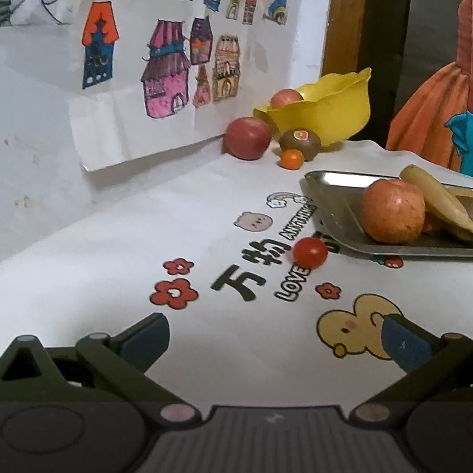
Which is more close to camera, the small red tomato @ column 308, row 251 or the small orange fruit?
The small red tomato
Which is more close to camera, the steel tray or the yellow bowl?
The steel tray
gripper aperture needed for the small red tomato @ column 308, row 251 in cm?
~2.7 cm
